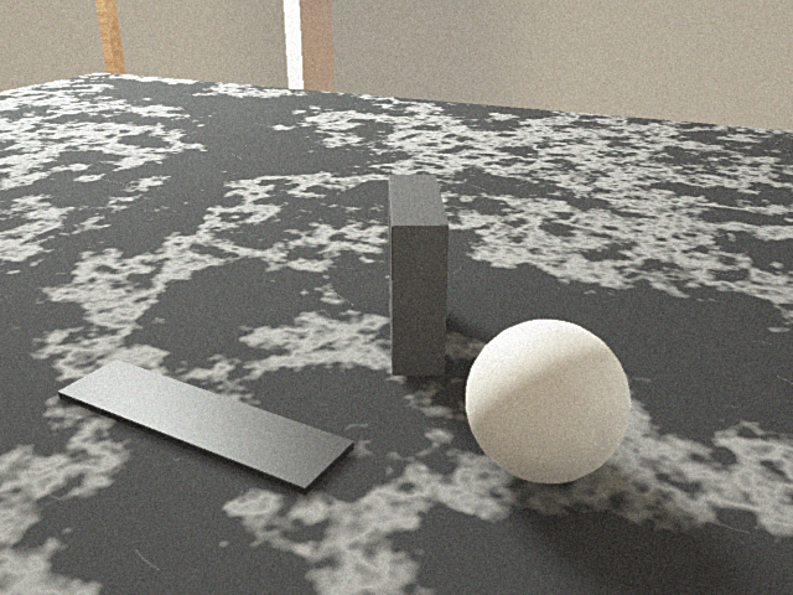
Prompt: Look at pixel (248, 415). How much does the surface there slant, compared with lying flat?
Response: 0°.

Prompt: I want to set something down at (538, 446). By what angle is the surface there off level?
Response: 90°.

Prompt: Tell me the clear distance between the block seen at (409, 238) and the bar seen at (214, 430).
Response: 52 millimetres.

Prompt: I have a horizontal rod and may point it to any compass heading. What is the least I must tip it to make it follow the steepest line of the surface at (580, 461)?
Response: 77°.

